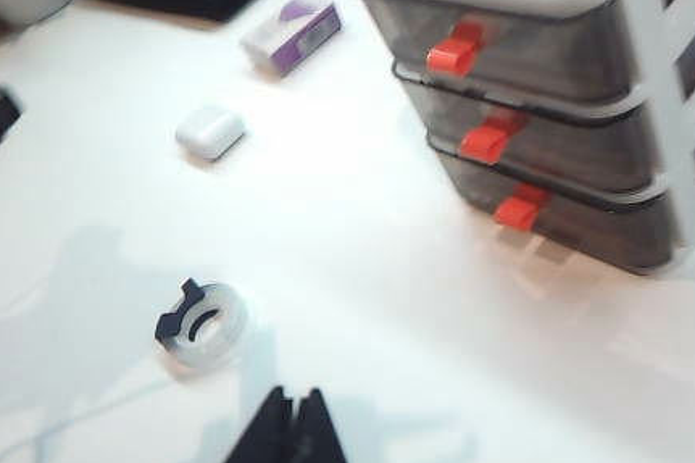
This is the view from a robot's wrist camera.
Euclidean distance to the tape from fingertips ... 34.9cm
